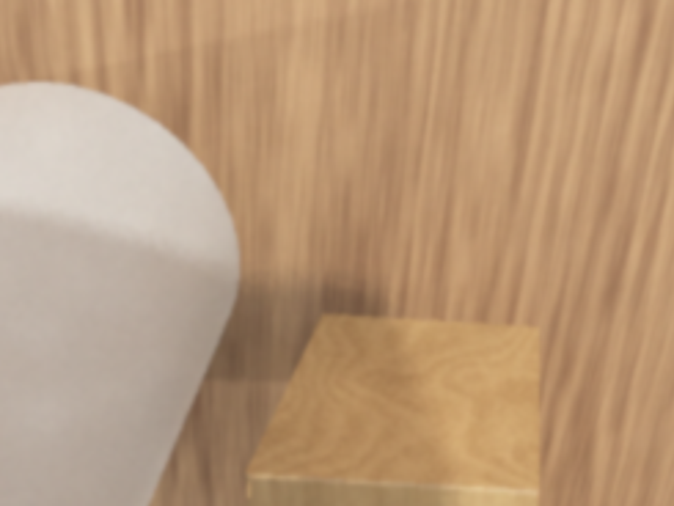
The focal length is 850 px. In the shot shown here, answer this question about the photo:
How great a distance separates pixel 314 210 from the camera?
0.127m

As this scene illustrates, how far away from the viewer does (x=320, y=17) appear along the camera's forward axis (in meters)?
0.117

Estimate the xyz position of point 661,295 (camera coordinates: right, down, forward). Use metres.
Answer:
(0.048, 0.006, 0.121)

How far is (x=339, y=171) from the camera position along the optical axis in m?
0.124

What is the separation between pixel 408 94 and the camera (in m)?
0.118

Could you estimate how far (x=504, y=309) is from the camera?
127 mm

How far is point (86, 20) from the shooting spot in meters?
0.124

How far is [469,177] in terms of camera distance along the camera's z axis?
120mm

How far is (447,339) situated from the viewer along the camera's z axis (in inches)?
4.90

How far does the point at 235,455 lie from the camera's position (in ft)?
0.486

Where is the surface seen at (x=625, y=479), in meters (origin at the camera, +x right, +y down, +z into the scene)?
(0.048, 0.038, 0.135)
